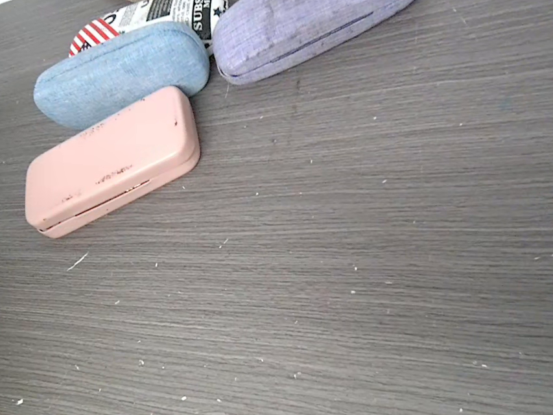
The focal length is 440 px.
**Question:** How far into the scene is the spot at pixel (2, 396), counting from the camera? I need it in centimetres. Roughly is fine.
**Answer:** 33 centimetres

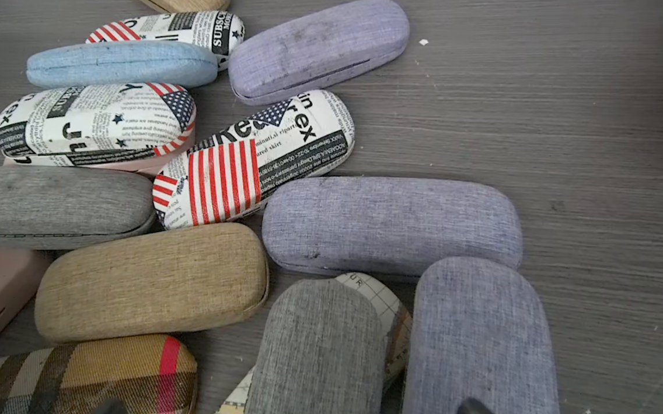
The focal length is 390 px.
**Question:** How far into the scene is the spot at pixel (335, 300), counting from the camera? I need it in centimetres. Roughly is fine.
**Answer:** 18 centimetres

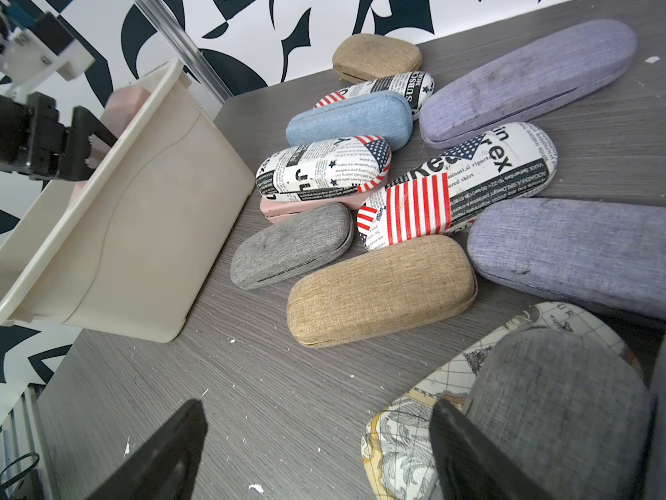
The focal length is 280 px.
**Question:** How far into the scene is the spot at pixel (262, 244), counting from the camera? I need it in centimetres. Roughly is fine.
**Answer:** 30 centimetres

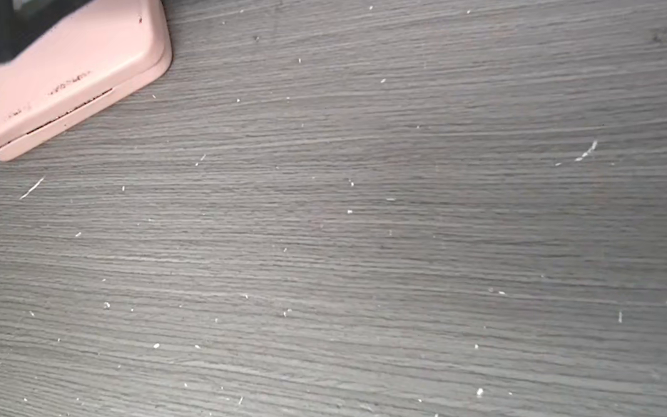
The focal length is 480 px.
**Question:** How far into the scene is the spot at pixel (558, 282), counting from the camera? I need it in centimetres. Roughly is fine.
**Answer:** 22 centimetres

